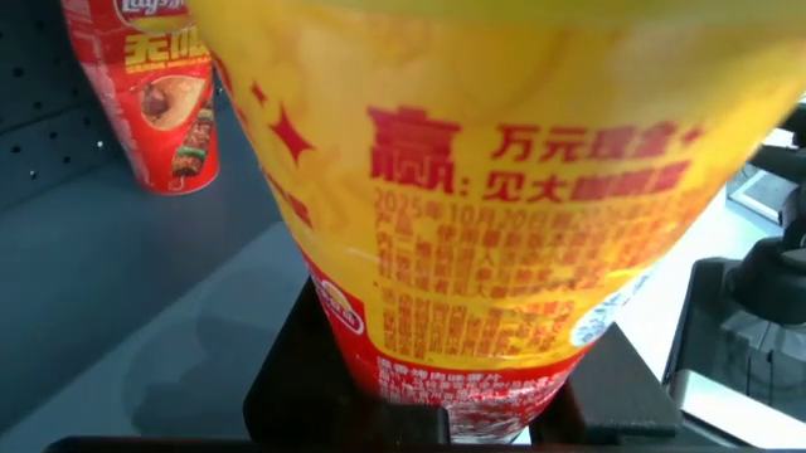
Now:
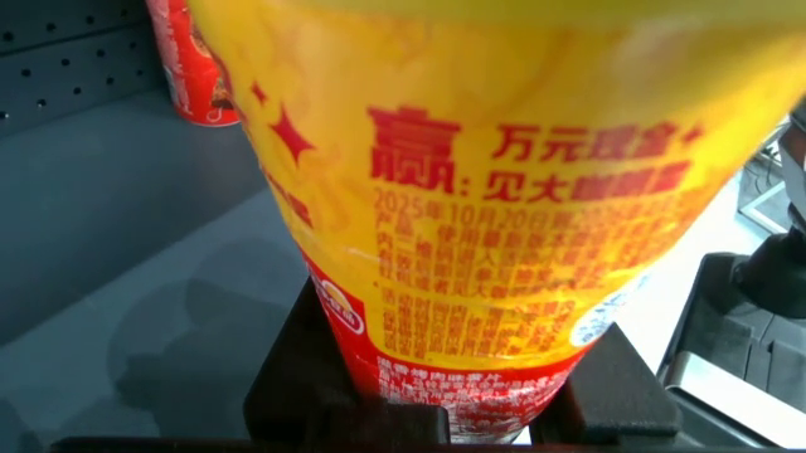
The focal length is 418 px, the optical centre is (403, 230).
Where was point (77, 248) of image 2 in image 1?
[36, 348]
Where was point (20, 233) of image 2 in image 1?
out of view
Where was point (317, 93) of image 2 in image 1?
moved
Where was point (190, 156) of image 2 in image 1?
[155, 229]
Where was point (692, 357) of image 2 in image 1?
[692, 376]
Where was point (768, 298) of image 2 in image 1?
[763, 305]
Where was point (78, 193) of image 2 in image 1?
[37, 285]
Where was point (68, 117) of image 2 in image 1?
[25, 203]
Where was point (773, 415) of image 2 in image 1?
[781, 431]
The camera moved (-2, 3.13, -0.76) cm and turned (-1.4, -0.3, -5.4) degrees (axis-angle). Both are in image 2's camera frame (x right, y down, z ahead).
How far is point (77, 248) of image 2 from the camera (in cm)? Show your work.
Same point in image 1: (36, 348)
Lens distortion: small
Without the rotation = (36, 348) rotated by (1.4, 0.3, 5.4) degrees = (33, 302)
Disparity in y = 302 − 248 = 54 px
Pixels from centre = 302 − 230 = 72 px
Depth = (focal length × move down − pixels from centre × move ahead) / disparity = (418 × 3.13 − 72 × (-0.76)) / 54 = (1308.34 − (-54.72)) / 54 = 1363.06 / 54 = 25.2 cm
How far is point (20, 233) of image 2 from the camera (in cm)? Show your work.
Same point in image 1: out of view, so can't triangulate
Depth by eye ≈ 24.5 cm
